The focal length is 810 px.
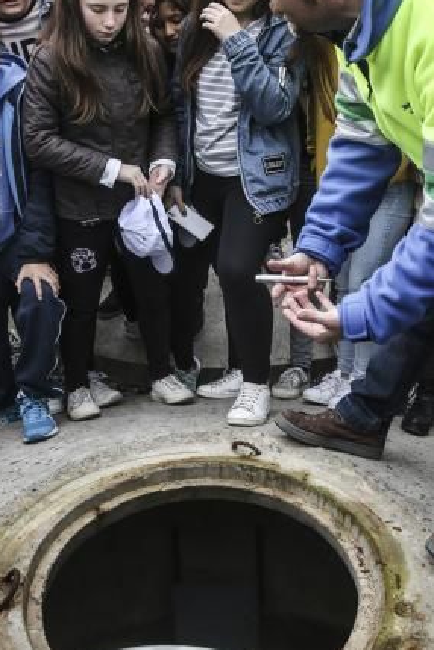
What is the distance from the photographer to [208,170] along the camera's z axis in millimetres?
2903

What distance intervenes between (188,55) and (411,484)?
1637 millimetres

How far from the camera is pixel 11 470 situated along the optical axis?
2.53 meters

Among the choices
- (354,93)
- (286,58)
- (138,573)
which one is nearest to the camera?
(354,93)

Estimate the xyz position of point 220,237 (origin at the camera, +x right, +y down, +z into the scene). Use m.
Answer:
(0.01, -0.32, 2.87)

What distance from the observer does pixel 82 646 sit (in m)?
3.15

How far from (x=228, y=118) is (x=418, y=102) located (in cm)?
123

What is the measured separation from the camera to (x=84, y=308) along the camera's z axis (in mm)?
2971

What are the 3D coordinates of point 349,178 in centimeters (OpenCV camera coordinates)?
(37, -41, 220)

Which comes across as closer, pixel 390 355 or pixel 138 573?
pixel 390 355

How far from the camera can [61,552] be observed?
2.23 m

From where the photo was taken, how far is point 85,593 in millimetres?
3079

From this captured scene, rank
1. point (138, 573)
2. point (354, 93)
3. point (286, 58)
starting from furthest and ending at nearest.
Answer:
point (138, 573)
point (286, 58)
point (354, 93)

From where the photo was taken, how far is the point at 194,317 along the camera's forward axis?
11.0 feet

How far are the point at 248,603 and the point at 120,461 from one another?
3.38 feet

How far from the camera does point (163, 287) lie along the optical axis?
303 centimetres

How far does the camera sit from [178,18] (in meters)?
3.20

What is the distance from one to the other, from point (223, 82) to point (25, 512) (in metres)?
1.55

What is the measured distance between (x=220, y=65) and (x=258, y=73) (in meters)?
0.27

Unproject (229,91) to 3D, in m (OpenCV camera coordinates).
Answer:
(0.04, -0.83, 2.79)

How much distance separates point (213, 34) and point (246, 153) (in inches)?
17.2
